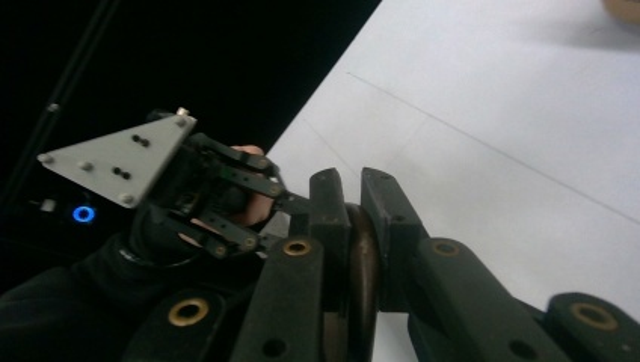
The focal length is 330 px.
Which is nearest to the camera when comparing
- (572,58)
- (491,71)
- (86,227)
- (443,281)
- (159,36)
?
(443,281)

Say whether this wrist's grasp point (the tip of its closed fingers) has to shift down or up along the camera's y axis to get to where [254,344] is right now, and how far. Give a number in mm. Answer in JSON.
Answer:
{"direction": "down", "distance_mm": 18}

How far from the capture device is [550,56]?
0.805 ft

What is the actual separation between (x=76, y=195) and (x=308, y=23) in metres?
1.007

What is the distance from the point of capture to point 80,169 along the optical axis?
18.5cm

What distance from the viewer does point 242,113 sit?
3.817ft

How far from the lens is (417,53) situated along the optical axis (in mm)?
372

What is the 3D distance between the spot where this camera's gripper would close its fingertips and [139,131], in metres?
0.143

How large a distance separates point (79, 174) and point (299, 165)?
11.80 inches

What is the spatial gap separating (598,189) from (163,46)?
1.116m

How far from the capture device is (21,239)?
114.9 cm

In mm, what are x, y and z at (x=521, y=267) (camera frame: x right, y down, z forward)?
(124, 53, 199)

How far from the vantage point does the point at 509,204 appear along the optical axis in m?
0.222

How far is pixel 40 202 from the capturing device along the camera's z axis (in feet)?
3.677

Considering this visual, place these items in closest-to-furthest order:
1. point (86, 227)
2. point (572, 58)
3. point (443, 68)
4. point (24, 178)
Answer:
point (572, 58), point (443, 68), point (24, 178), point (86, 227)

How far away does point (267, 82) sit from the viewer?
3.733ft

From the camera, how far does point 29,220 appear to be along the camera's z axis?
1.133m

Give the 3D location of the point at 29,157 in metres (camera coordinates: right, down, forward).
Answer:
(-0.933, -0.074, 1.048)

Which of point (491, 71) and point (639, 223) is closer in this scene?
point (639, 223)

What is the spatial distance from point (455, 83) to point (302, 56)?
906 mm

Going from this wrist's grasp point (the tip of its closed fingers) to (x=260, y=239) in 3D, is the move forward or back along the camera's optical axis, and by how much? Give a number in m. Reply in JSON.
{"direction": "forward", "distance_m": 0.099}

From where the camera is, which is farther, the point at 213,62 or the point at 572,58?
the point at 213,62

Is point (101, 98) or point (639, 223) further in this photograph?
point (101, 98)

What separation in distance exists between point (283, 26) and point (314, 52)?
13.5 centimetres

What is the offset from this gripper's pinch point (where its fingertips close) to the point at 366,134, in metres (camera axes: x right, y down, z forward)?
(0.045, -0.059, 0.265)

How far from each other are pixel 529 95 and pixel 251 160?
21.2 cm

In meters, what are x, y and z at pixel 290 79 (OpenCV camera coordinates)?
(-0.101, -0.356, 1.153)
